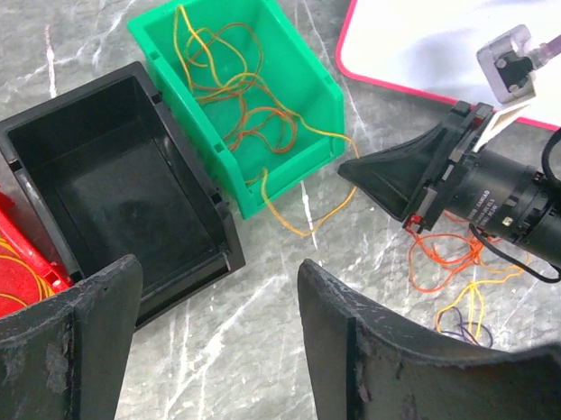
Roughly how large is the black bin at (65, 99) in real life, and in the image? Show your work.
True size ≈ 18.3 cm
Edges: (62, 95), (184, 299)
Size in pixels = √((184 - 62)² + (299 - 95)²) = 238 px
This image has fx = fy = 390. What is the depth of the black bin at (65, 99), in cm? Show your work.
Depth = focal length · true size / size in pixels = 390 · 18.3 / 238 = 30.0 cm
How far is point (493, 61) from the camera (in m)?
0.253
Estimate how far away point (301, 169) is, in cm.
34.9
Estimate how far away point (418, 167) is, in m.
0.323
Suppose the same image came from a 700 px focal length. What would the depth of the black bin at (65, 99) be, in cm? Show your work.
Depth = focal length · true size / size in pixels = 700 · 18.3 / 238 = 53.8 cm
